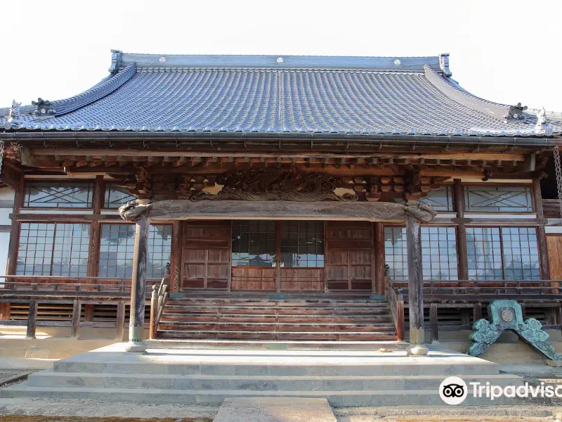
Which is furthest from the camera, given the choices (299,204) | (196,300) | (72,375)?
(196,300)

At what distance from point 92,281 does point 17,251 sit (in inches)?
90.2

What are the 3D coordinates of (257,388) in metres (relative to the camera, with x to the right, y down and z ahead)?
(-0.38, 2.83, 7.06)

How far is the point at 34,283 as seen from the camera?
11.4m

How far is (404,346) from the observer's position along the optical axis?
9.19 metres

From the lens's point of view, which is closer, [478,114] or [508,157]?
[508,157]

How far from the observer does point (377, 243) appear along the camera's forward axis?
1205cm

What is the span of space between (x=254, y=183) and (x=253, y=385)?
12.6 feet

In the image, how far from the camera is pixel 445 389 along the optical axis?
23.1 feet

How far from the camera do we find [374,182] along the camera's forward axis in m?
9.11

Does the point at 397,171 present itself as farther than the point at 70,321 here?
No

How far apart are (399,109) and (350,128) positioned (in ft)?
14.7

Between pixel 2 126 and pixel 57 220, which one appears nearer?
pixel 2 126

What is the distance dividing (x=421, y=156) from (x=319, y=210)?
2201 millimetres

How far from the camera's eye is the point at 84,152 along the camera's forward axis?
26.9ft

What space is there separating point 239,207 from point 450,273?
6606 millimetres

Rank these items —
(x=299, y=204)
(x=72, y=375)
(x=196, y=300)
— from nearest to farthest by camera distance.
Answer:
1. (x=72, y=375)
2. (x=299, y=204)
3. (x=196, y=300)

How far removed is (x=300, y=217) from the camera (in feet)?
29.1

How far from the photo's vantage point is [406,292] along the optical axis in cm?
1172

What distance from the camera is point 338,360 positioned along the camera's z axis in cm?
786

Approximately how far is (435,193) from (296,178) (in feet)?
17.6

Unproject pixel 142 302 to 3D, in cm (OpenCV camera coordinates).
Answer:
(-275, 182, 882)

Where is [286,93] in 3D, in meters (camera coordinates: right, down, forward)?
(0.19, -3.82, 14.37)
